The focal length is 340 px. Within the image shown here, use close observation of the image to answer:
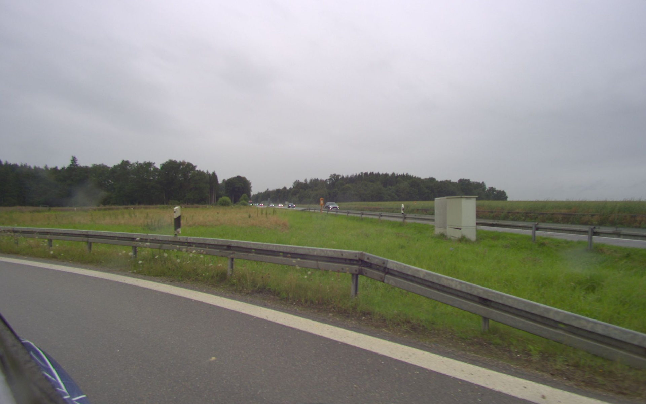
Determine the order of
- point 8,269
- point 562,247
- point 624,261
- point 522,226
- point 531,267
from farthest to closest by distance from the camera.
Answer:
point 522,226 > point 562,247 > point 624,261 > point 8,269 > point 531,267

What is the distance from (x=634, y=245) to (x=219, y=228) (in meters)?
14.6

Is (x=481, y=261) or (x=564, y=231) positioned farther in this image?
(x=564, y=231)

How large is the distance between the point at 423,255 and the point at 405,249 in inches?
52.8

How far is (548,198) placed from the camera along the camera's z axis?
1076 inches

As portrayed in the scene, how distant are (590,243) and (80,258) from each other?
1442 centimetres

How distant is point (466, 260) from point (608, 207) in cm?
2078

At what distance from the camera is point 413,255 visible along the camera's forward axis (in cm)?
853

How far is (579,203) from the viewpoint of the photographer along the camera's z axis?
24932 mm

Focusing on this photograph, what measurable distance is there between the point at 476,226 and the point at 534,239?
1.89 metres

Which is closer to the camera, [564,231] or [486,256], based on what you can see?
[486,256]

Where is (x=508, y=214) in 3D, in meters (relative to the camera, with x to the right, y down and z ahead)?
(16.77, 1.16, 29.50)

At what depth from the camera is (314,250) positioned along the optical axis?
360 inches

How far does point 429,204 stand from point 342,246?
126ft

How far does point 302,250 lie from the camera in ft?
29.7

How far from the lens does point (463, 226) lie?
12549 millimetres

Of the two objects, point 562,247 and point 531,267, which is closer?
point 531,267

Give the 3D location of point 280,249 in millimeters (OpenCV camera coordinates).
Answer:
(-1093, 1380, 9703)

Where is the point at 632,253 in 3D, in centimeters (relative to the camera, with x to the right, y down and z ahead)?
(809, 132, 865)

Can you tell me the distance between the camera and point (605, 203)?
22.8 meters

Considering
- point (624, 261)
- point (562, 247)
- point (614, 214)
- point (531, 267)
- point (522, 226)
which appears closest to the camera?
point (531, 267)

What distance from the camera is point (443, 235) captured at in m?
13.3

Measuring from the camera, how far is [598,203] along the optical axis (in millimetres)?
23055
